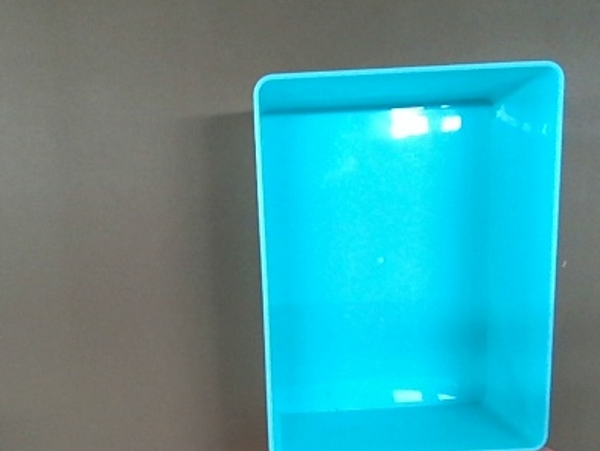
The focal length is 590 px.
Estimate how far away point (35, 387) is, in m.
0.59
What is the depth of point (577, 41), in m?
0.54
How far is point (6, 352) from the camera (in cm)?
58.3
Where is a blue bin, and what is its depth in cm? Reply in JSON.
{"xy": [407, 180], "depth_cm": 56.0}
